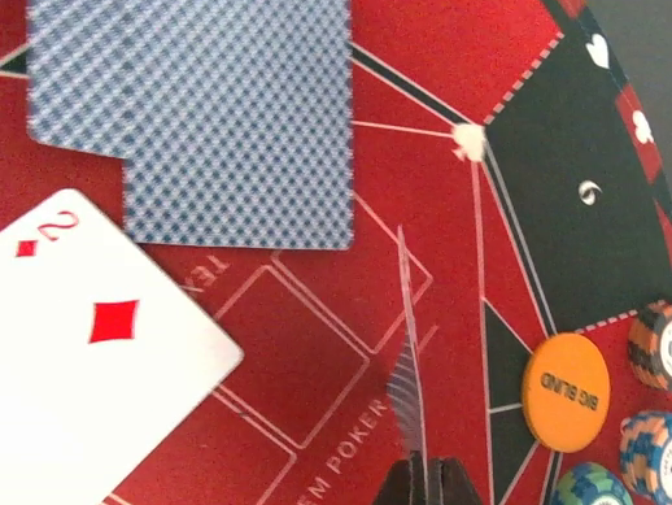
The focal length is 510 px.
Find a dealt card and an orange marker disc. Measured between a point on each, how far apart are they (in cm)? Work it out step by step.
Dealt card: pixel (110, 353), depth ≈ 12.6 cm
Orange marker disc: pixel (566, 388), depth ≈ 20.7 cm
Offset across the image ≈ 14.0 cm
Depth offset = 20.7 − 12.6 = 8.1 cm
Distance = √(offset across the image² + depth offset²) = √(14.0² + 8.1²) = 16.2 cm
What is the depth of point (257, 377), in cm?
14.8
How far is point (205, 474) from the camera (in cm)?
13.9
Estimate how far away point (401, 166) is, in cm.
17.5
